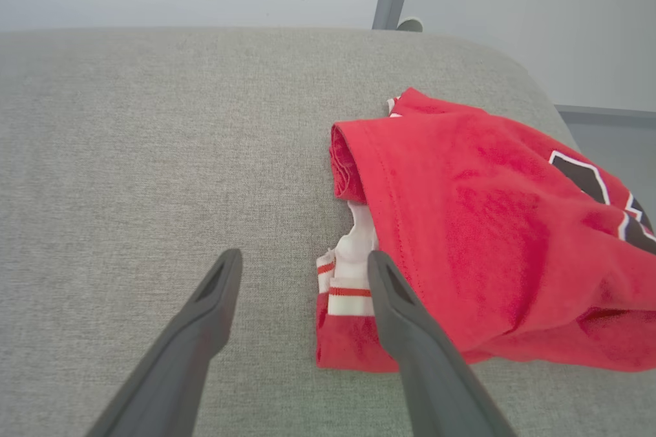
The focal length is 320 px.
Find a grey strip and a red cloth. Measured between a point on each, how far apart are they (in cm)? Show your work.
Grey strip: at (391, 9), depth ≈ 49.8 cm
Red cloth: at (549, 282), depth ≈ 14.1 cm
Difference in the image plane ≈ 34.6 cm
Depth difference = 49.8 - 14.1 = 35.7 cm
Straight-line distance = √(difference in the image plane² + depth difference²) = √(34.6² + 35.7²) = 49.7 cm
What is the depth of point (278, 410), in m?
0.147
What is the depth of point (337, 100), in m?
0.258
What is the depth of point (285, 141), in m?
0.228
